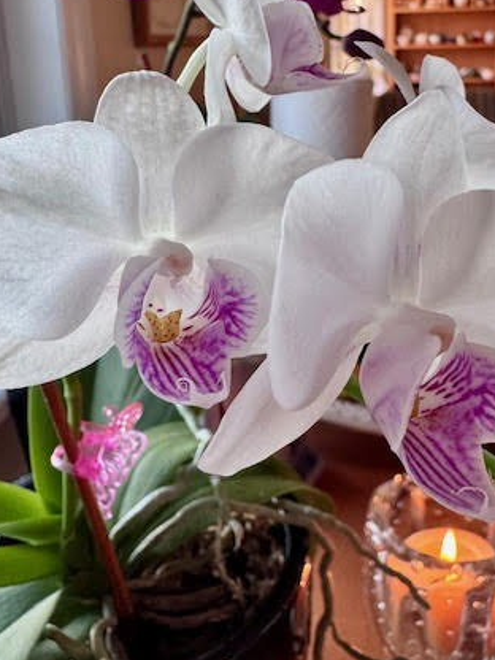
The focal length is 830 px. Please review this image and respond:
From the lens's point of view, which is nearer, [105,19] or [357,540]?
[357,540]

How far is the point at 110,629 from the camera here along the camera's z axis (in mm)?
401

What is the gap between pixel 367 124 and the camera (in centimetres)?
110

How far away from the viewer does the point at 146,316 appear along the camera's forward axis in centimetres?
22

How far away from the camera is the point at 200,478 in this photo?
44 cm

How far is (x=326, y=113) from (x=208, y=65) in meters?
0.86

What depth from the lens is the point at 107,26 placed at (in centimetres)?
117

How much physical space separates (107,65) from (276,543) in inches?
35.4

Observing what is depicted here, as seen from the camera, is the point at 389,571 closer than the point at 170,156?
No

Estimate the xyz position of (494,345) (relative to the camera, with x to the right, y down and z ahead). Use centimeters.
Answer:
(6, 0, 20)

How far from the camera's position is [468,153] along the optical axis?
21 centimetres

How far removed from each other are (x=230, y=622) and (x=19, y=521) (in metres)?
0.12

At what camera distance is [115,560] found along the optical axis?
0.40m

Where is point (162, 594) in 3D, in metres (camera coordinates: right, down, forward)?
(-0.04, 0.13, 0.43)

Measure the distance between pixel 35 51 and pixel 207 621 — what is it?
0.83 meters

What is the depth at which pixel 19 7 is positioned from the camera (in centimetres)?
103

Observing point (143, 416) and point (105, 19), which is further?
point (105, 19)

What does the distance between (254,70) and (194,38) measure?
1421 millimetres

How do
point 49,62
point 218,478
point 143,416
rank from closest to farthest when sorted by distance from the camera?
point 218,478
point 143,416
point 49,62

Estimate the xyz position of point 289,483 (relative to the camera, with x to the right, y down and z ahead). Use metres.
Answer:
(0.02, 0.08, 0.43)

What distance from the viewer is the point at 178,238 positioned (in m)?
0.23

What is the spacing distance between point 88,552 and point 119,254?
9.6 inches

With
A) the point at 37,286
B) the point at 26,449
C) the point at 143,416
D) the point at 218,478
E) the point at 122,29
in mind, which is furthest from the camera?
the point at 122,29
